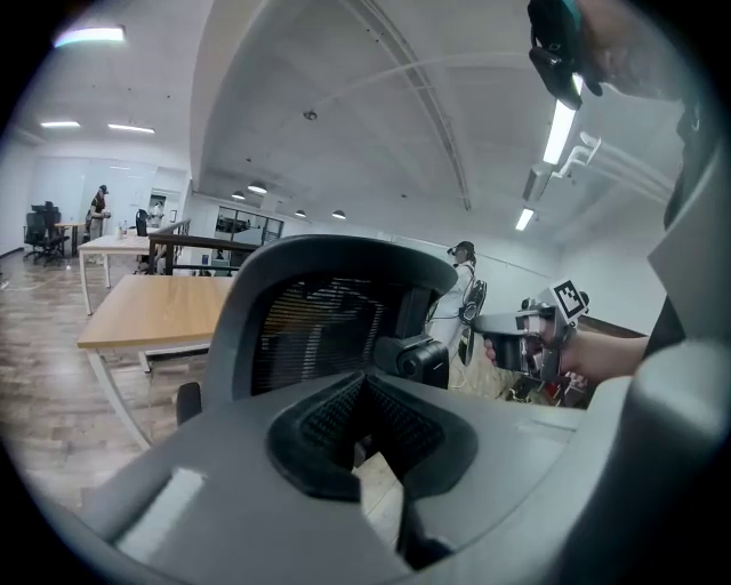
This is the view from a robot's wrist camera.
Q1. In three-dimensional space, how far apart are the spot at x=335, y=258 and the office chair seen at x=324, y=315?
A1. 5.5 centimeters

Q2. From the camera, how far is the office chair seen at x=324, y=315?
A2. 14.7 centimeters

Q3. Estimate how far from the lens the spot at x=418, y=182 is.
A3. 410.7 centimeters

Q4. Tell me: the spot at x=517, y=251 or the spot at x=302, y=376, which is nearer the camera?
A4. The spot at x=302, y=376

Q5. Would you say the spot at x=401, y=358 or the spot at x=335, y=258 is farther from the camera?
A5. The spot at x=401, y=358

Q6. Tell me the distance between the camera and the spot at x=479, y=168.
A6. 257.1 centimeters

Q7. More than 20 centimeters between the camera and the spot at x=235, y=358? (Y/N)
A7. N

